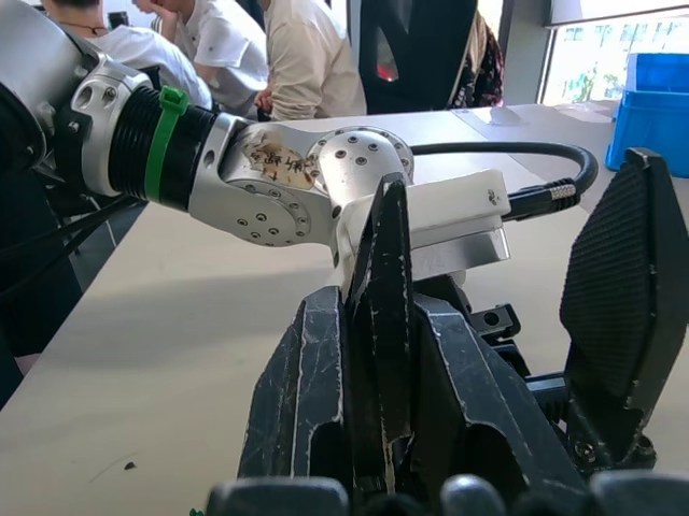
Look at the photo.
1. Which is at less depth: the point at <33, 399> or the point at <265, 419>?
The nearer one is the point at <265, 419>.
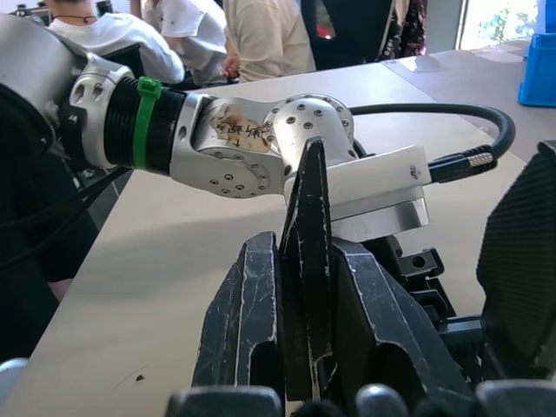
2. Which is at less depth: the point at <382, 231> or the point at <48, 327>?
The nearer one is the point at <382, 231>.
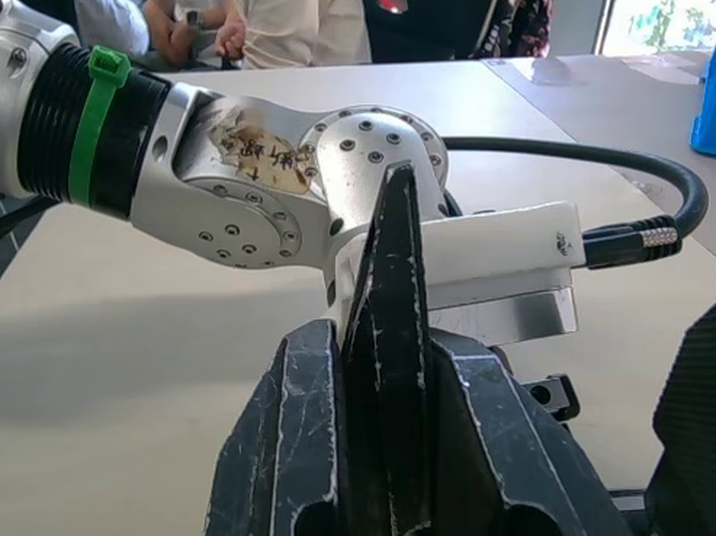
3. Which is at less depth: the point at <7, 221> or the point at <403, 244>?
The nearer one is the point at <403, 244>.
